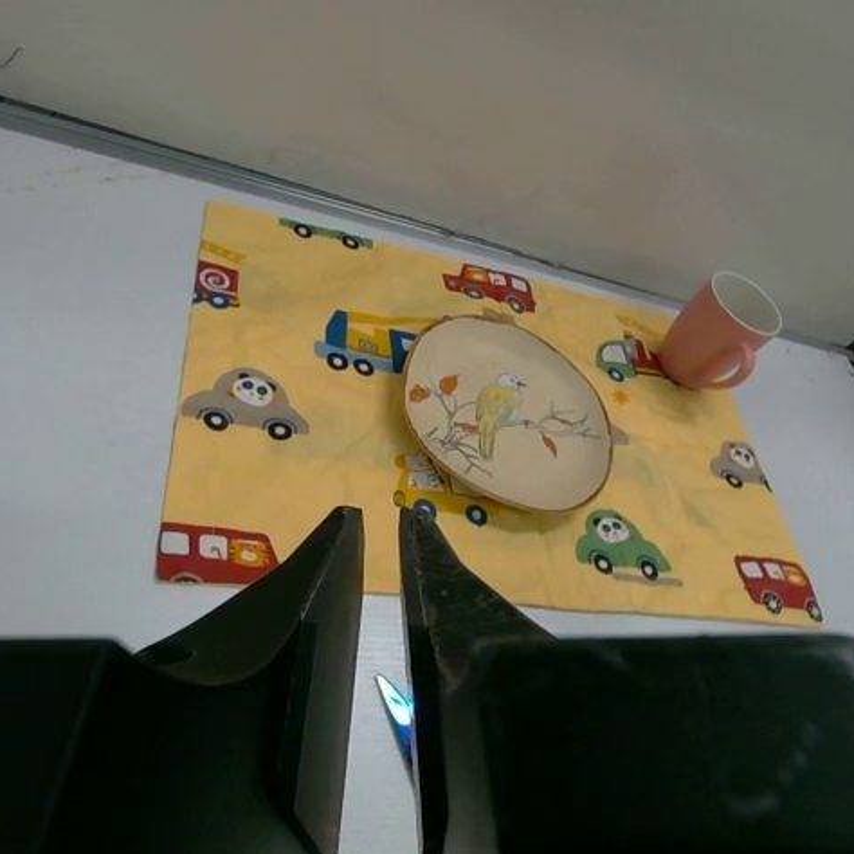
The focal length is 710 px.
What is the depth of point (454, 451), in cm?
56.0
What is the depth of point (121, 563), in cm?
42.5
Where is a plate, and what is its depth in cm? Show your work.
Location: (501, 409)
Opposite edges: (406, 371), (609, 455)
Span in the image = √((609 - 406)² + (455 - 371)²) = 220 px
Actual span ≈ 19.1 cm
Depth = focal length · actual span / span in the image = 710 · 19.1 / 220 = 61.6 cm
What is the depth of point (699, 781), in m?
0.030
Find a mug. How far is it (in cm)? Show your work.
Location: (730, 316)
Opposite edges: (687, 385), (755, 285)
Span in the image = √((755 - 687)² + (385 - 285)²) = 121 px
Actual span ≈ 11.7 cm
Depth = focal length · actual span / span in the image = 710 · 11.7 / 121 = 68.7 cm
